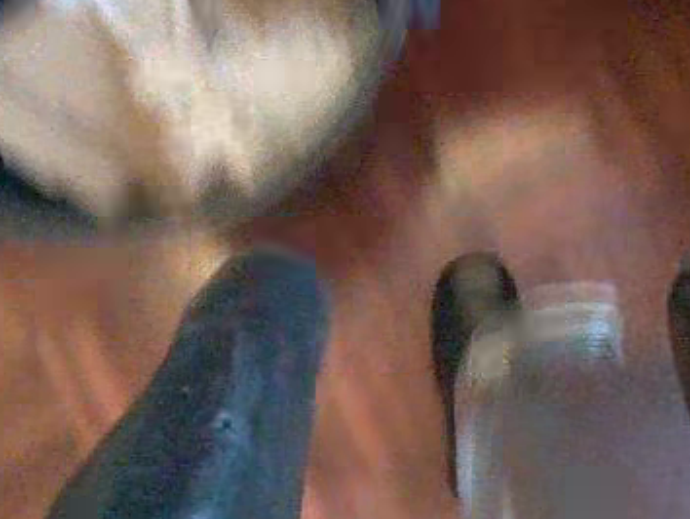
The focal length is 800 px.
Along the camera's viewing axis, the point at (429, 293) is 0.627m out.
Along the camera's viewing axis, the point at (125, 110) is 0.517m out.
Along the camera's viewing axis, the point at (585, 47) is 0.628m out.
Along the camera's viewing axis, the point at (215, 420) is 0.066m out.
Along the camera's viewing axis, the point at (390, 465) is 0.620m out.
